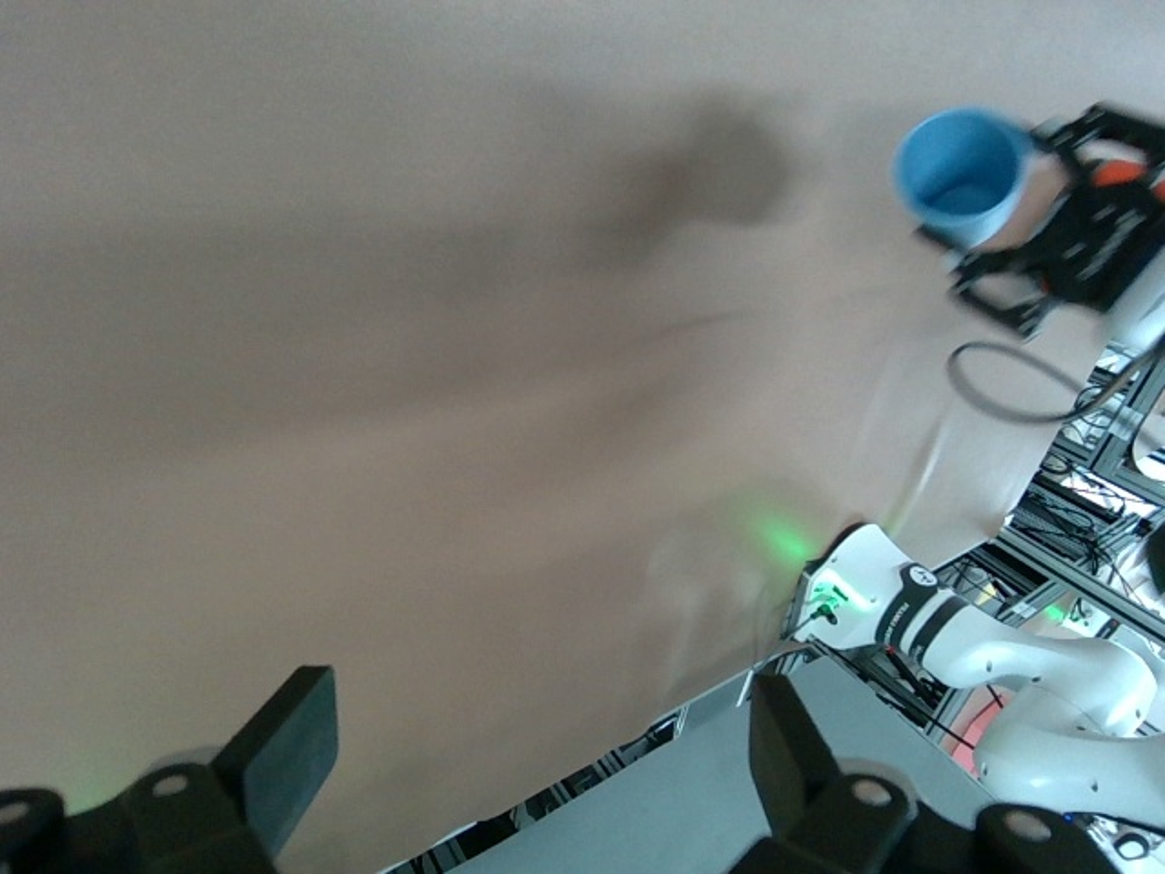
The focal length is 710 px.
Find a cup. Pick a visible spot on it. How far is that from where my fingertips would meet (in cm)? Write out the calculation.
Where the fingertips would meet: at (543, 711), depth ≈ 16.4 cm
Cup: at (962, 170), depth ≈ 45.0 cm
Forward = object depth - fingertip depth = 45.0 - 16.4 = 28.6 cm
Right of the fingertips ≈ 25.1 cm
Down from the fingertips ≈ -23.9 cm
Distance = √(forward² + right² + down²) = √(28.6² + 25.1² + (-23.9)²) = 44.9 cm
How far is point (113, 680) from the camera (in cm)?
46.0
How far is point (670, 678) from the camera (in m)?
0.950
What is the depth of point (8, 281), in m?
0.327
